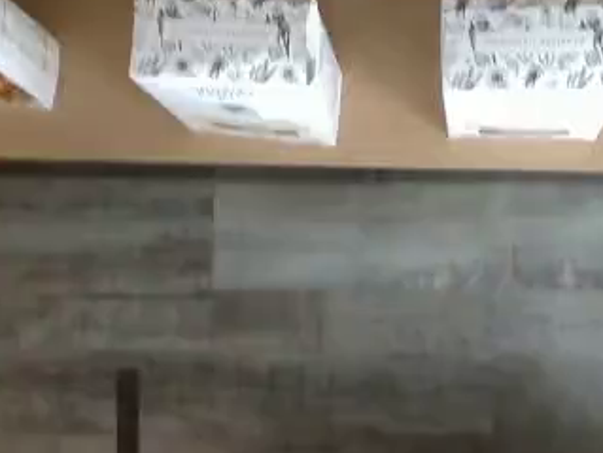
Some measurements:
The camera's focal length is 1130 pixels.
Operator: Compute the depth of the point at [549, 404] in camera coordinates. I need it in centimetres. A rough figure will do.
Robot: Depth: 96 cm.
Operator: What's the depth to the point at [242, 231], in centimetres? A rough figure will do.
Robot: Its depth is about 102 cm.
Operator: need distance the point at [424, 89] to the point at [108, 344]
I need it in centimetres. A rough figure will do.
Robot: They're about 36 cm apart.
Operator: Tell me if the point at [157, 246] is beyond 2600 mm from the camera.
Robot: no
